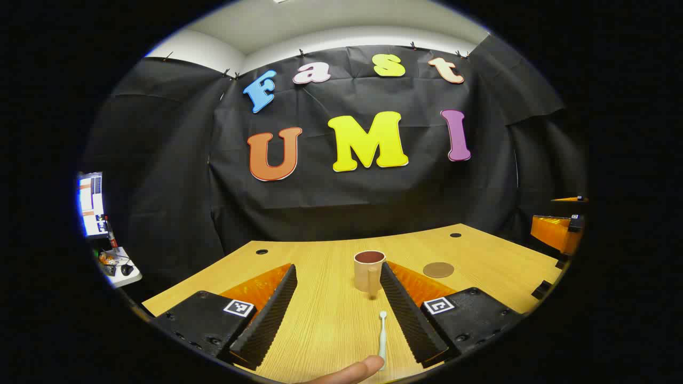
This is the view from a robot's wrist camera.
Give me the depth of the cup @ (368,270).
Around 30.4 centimetres
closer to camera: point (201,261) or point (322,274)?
Point (322,274)
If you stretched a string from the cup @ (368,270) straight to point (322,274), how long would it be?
Around 17.9 centimetres
